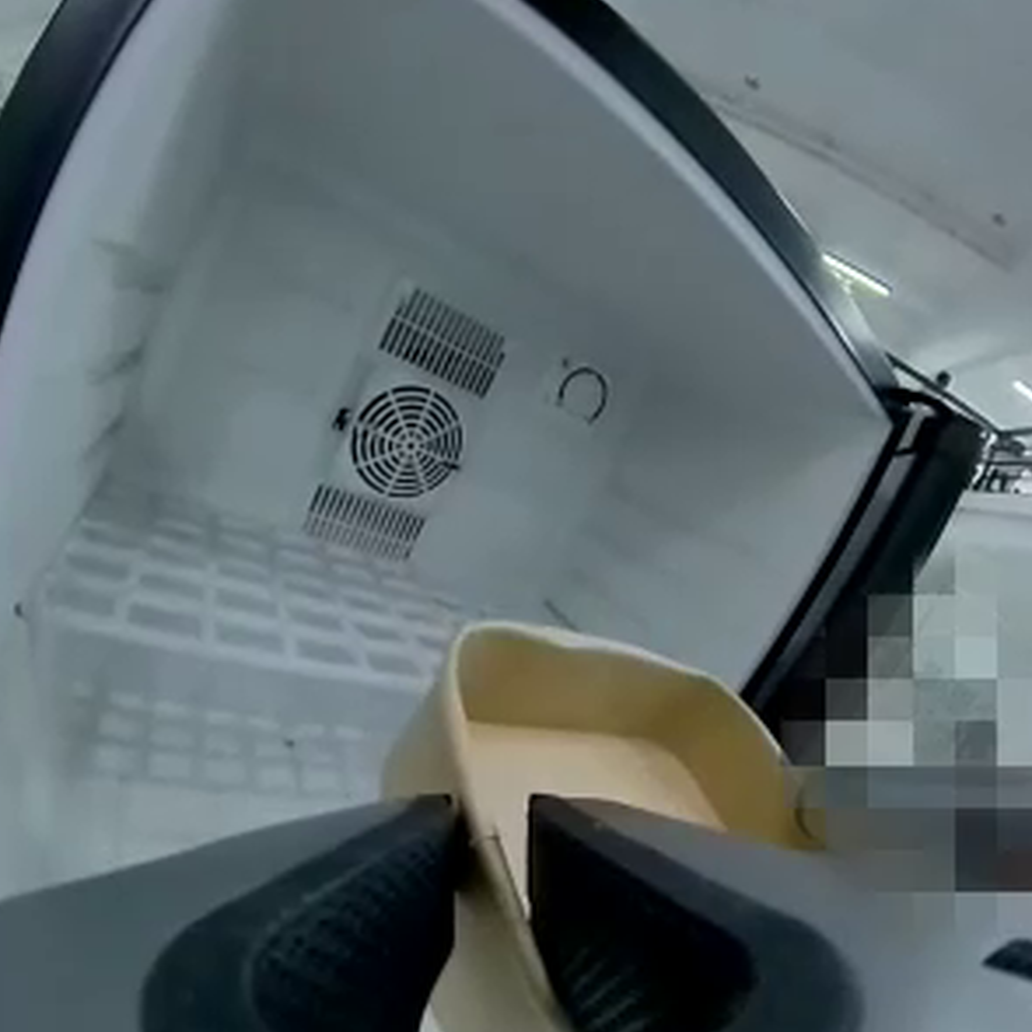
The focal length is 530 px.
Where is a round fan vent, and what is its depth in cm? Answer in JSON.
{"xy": [411, 425], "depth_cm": 35.2}
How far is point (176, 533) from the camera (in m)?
0.267
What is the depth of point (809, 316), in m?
0.204
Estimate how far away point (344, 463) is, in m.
0.349
